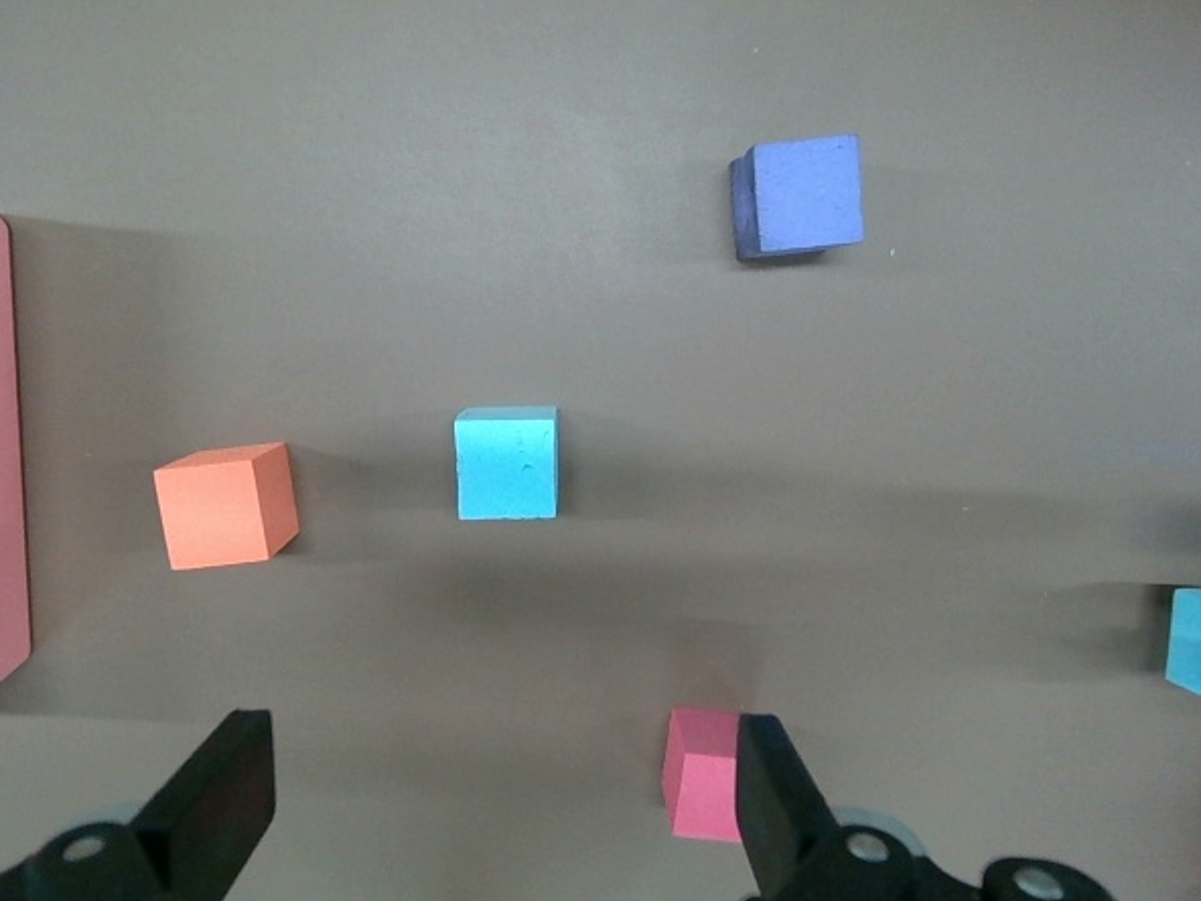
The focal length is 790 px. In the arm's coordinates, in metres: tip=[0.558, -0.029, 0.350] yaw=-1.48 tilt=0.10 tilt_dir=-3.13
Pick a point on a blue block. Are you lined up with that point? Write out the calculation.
Blue block: at (508, 461)
Spot straight below the gripper: (544, 445)
Offset right in the image ~ -0.021 m
Offset up in the image ~ -0.009 m
Image right, in the arm's axes = (cos(yaw), sin(yaw)) = (cos(-1.48), sin(-1.48)) = (0.091, -0.996)
Image up, in the arm's axes = (-sin(yaw), cos(yaw)) = (0.996, 0.091)
Move = offset right * image right + offset up * image up = -0.021 * (0.091, -0.996) + (-0.009) * (0.996, 0.091) = (-0.011, 0.020) m
New position = tip + move = (0.558, -0.029) + (-0.011, 0.020) = (0.547, -0.009) m
Length of the move = sqrt((-0.011)**2 + 0.020**2) = 0.023 m
Lined up (within 0.02 m)? 0.023 >= 0.02, so no
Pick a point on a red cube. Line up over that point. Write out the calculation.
Red cube: at (704, 772)
Spot straight below the gripper: (544, 445)
Offset right in the image ~ 0.096 m
Offset up in the image ~ -0.211 m
Image right, in the arm's axes = (cos(yaw), sin(yaw)) = (cos(-1.48), sin(-1.48)) = (0.091, -0.996)
Image up, in the arm's axes = (-sin(yaw), cos(yaw)) = (0.996, 0.091)
Move = offset right * image right + offset up * image up = 0.096 * (0.091, -0.996) + (-0.211) * (0.996, 0.091) = (-0.201, -0.115) m
New position = tip + move = (0.558, -0.029) + (-0.201, -0.115) = (0.357, -0.144) m
Length of the move = sqrt((-0.201)**2 + (-0.115)**2) = 0.232 m
Lined up before the move (within 0.02 m)? 0.232 >= 0.02, so no
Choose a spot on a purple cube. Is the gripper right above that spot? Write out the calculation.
Purple cube: at (798, 197)
Spot straight below the gripper: (544, 445)
Offset right in the image ~ 0.145 m
Offset up in the image ~ 0.137 m
Image right, in the arm's axes = (cos(yaw), sin(yaw)) = (cos(-1.48), sin(-1.48)) = (0.091, -0.996)
Image up, in the arm's axes = (-sin(yaw), cos(yaw)) = (0.996, 0.091)
Move = offset right * image right + offset up * image up = 0.145 * (0.091, -0.996) + 0.137 * (0.996, 0.091) = (0.150, -0.132) m
New position = tip + move = (0.558, -0.029) + (0.150, -0.132) = (0.708, -0.161) m
Length of the move = sqrt(0.150**2 + (-0.132)**2) = 0.200 m
Lined up (within 0.02 m)? 0.200 >= 0.02, so no
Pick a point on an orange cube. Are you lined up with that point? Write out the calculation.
Orange cube: at (222, 508)
Spot straight below the gripper: (544, 445)
Offset right in the image ~ -0.191 m
Offset up in the image ~ -0.034 m
Image right, in the arm's axes = (cos(yaw), sin(yaw)) = (cos(-1.48), sin(-1.48)) = (0.091, -0.996)
Image up, in the arm's axes = (-sin(yaw), cos(yaw)) = (0.996, 0.091)
Move = offset right * image right + offset up * image up = -0.191 * (0.091, -0.996) + (-0.034) * (0.996, 0.091) = (-0.051, 0.187) m
New position = tip + move = (0.558, -0.029) + (-0.051, 0.187) = (0.507, 0.158) m
Length of the move = sqrt((-0.051)**2 + 0.187**2) = 0.194 m
Lined up (within 0.02 m)? 0.194 >= 0.02, so no
